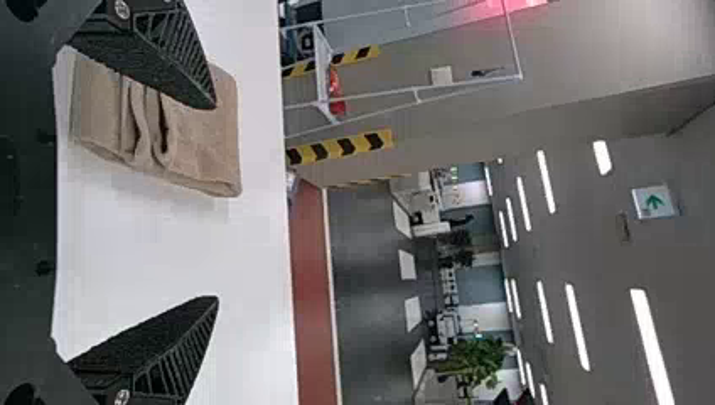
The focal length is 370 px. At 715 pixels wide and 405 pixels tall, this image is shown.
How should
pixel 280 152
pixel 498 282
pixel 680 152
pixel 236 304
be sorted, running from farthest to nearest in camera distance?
pixel 498 282 > pixel 680 152 > pixel 280 152 > pixel 236 304

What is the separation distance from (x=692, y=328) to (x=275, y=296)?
3426mm

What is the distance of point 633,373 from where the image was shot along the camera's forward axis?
3.877m

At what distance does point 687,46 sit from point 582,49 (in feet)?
1.595

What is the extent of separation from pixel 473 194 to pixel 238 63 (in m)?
12.328

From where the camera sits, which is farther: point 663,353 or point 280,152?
point 663,353

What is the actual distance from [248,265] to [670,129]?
10.089 ft

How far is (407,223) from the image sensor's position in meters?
8.263

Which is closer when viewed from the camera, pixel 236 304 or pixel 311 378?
pixel 236 304

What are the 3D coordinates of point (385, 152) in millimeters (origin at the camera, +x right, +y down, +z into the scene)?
(153, -331, 2517)

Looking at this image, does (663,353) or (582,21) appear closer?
(582,21)

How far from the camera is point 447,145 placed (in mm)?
2484

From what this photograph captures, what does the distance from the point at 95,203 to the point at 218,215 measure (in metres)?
0.179

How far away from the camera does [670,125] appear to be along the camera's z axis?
2.447 metres

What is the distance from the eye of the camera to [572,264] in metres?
5.444

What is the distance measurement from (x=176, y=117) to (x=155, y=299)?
7.87 inches

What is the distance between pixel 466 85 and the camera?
7.329ft

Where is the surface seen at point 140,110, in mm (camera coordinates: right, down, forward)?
(-223, -91, 365)

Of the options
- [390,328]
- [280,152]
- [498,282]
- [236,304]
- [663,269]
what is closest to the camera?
[236,304]

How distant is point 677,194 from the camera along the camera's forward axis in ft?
8.574

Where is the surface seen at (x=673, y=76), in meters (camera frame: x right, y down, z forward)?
(1.640, -0.656, 1.917)

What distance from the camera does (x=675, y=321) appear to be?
2.905 meters

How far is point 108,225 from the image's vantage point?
13.91 inches
